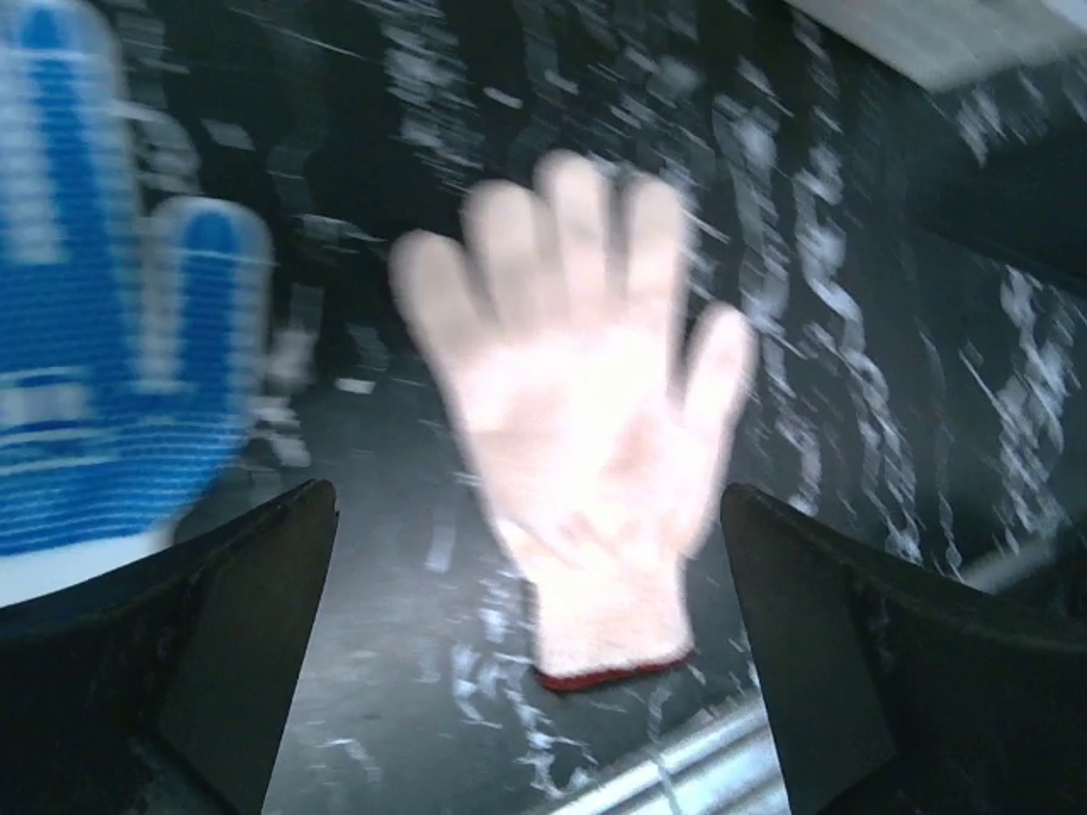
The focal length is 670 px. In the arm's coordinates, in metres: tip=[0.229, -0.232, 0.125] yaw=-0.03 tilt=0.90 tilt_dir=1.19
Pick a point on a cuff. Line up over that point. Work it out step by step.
Cuff: pixel (613, 623)
Where the gripper would land: (412, 450)
Offset right in the picture ≈ 0.086 m
Offset up in the picture ≈ -0.078 m
Picture right, in the arm's axes = (cos(yaw), sin(yaw)) = (cos(-0.03), sin(-0.03)) = (1.000, -0.030)
Picture up, in the arm's axes = (-sin(yaw), cos(yaw)) = (0.030, 1.000)
Move = offset right × picture right + offset up × picture up = 0.086 × (1.000, -0.030) + (-0.078) × (0.030, 1.000) = (0.084, -0.081) m
New position = tip + move = (0.229, -0.232) + (0.084, -0.081) = (0.313, -0.313) m
Length of the move = √(0.084² + (-0.081)²) = 0.117 m
Lined up before moving (within 0.02 m)? 0.117 ≥ 0.02, so no
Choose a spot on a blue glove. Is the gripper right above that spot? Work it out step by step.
Blue glove: pixel (133, 314)
Where the gripper would land: (412, 450)
Offset right in the picture ≈ -0.092 m
Offset up in the picture ≈ 0.048 m
Picture right, in the arm's axes = (cos(yaw), sin(yaw)) = (cos(-0.03), sin(-0.03)) = (1.000, -0.030)
Picture up, in the arm's axes = (-sin(yaw), cos(yaw)) = (0.030, 1.000)
Move = offset right × picture right + offset up × picture up = -0.092 × (1.000, -0.030) + 0.048 × (0.030, 1.000) = (-0.091, 0.051) m
New position = tip + move = (0.229, -0.232) + (-0.091, 0.051) = (0.138, -0.181) m
Length of the move = √((-0.091)² + 0.051²) = 0.104 m
Lined up (within 0.02 m)? 0.104 ≥ 0.02, so no
